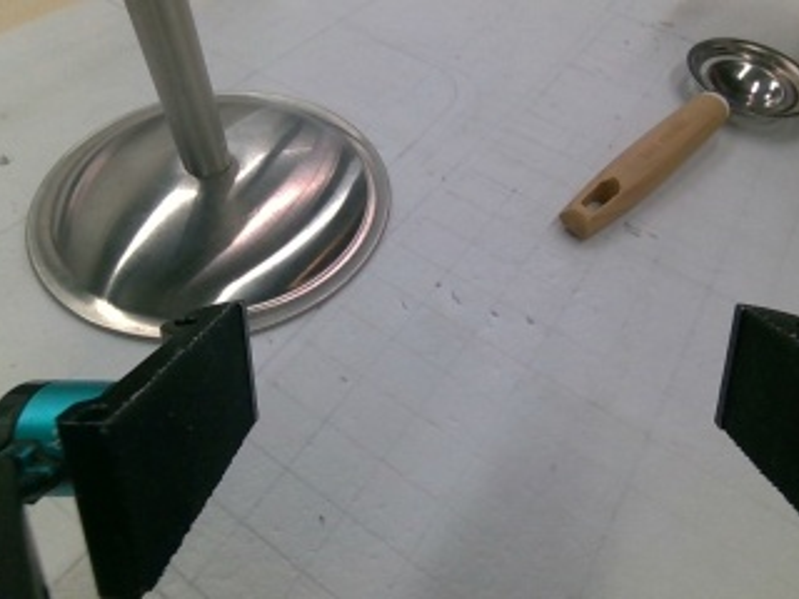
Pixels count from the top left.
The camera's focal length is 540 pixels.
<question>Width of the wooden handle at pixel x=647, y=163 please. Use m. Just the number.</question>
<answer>0.022</answer>
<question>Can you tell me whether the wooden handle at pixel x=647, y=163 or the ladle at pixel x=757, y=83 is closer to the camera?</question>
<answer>wooden handle</answer>
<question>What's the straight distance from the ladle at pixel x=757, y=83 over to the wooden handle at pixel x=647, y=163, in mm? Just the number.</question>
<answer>125</answer>
